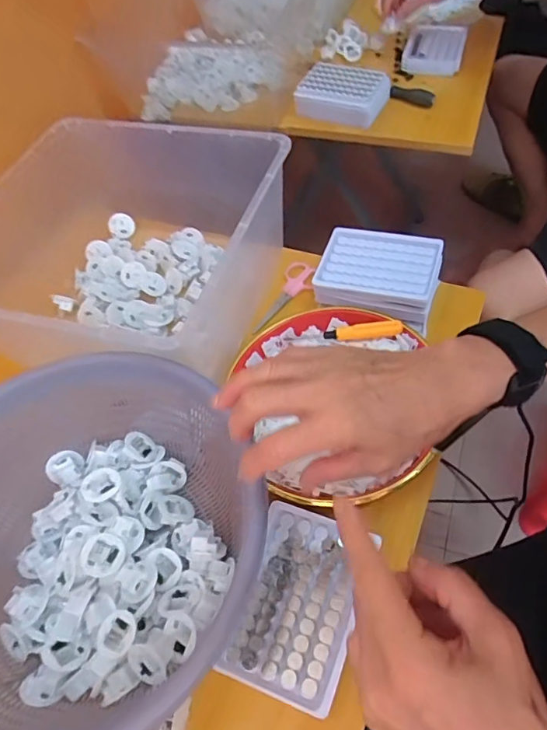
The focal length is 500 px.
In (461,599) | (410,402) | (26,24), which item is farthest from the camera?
(26,24)

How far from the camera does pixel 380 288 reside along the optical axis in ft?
1.750

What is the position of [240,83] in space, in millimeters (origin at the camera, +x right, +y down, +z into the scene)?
(-51, -471, 858)

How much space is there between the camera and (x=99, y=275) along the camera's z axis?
0.652 metres

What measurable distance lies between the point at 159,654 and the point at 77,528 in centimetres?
13.1

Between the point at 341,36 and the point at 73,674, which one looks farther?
the point at 341,36

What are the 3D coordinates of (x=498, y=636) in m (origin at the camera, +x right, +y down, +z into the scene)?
(0.099, 0.119, 0.209)

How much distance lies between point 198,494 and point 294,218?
2.973ft

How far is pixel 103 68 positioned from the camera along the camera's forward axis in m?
0.795

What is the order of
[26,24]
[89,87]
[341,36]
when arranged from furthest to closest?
[341,36] → [89,87] → [26,24]

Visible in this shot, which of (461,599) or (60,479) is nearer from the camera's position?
(461,599)

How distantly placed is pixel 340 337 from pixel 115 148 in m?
0.368

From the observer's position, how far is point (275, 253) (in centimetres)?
66.4

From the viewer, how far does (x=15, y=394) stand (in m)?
0.452

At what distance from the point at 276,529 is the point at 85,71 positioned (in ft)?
2.446

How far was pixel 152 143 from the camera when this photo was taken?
618 millimetres

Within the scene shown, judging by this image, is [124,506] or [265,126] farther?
[265,126]

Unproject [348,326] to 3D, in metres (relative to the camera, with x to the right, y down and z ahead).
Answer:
(0.083, -0.042, 0.538)

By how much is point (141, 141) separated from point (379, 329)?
1.197ft

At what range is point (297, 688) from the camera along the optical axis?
13.84 inches

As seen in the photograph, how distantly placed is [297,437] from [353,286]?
0.310m

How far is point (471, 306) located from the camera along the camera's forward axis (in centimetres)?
59.2

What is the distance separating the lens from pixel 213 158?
0.609 meters
